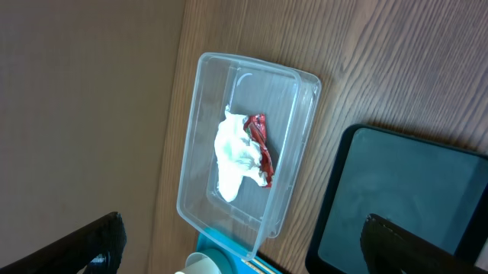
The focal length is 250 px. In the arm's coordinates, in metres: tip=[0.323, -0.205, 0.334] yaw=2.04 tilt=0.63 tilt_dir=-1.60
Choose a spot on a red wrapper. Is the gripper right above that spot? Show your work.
Red wrapper: pixel (255, 125)
Going straight down, the gripper lands at: (362, 132)
Offset right in the picture: about -0.184 m
Offset up in the picture: about 0.001 m
Picture right, in the arm's axes = (cos(yaw), sin(yaw)) = (cos(2.04), sin(2.04)) = (-0.452, 0.892)
Picture up, in the arm's axes = (-sin(yaw), cos(yaw)) = (-0.892, -0.452)
Move = offset right * picture right + offset up * picture up = -0.184 * (-0.452, 0.892) + 0.001 * (-0.892, -0.452) = (0.082, -0.165) m
New position = tip + move = (0.323, -0.205) + (0.082, -0.165) = (0.405, -0.370) m
Length of the move = sqrt(0.082^2 + (-0.165)^2) = 0.184 m
Lined up (within 0.02 m)? 0.184 >= 0.02, so no
